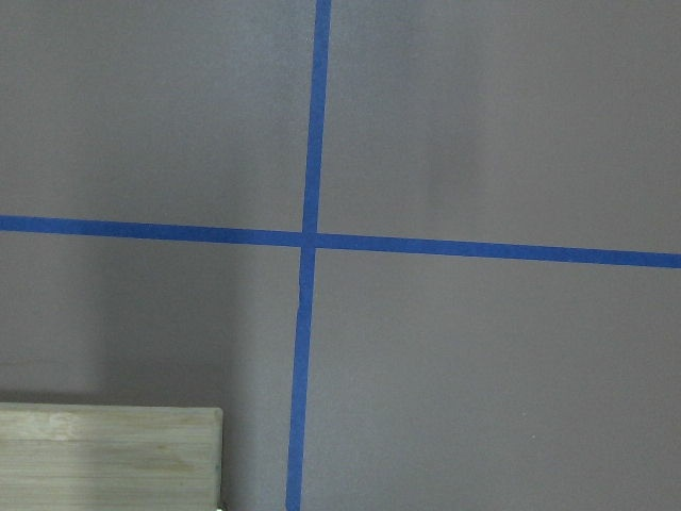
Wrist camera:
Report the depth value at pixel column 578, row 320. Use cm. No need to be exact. Around 34 centimeters
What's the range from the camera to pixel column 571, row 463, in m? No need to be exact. Around 0.34 meters
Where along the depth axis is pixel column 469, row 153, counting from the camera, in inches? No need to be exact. Around 13 inches
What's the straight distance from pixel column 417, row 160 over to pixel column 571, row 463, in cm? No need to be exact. Around 24 centimeters
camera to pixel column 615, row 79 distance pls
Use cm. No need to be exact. Around 35 centimeters
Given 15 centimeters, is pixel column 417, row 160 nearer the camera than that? No
